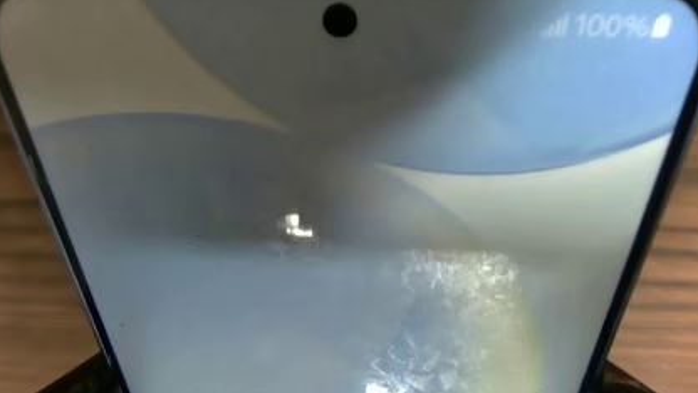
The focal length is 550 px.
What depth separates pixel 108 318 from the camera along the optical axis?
7.9 centimetres

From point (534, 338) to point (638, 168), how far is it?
2.9cm

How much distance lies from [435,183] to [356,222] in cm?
1.1

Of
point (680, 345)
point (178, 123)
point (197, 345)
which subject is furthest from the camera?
point (680, 345)

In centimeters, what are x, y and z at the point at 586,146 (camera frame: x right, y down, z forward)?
(2.7, -0.6, 6.0)

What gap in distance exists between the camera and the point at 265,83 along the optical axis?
58 millimetres

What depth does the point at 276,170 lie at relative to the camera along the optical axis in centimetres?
6.4

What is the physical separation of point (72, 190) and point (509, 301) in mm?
57

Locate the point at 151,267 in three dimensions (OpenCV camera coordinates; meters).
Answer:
(-0.026, 0.009, 0.073)

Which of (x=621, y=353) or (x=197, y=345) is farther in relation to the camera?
(x=621, y=353)

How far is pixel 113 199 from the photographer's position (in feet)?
0.221

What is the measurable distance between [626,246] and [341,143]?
0.038 metres

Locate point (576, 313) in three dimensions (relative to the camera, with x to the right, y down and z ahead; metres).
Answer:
(0.031, 0.016, 0.074)

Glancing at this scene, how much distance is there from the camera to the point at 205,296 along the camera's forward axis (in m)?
0.076

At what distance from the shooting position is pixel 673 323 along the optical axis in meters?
0.099

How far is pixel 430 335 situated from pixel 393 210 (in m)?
0.022

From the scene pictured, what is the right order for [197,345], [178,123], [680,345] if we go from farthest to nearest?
[680,345] > [197,345] > [178,123]

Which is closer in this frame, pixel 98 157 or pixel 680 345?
pixel 98 157

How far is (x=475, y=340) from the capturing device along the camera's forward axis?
0.255 feet

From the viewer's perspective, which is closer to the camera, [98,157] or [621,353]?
[98,157]

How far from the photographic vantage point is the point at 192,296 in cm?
7.6

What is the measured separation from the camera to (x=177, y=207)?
6.7 centimetres

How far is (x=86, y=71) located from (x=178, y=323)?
3.8 centimetres
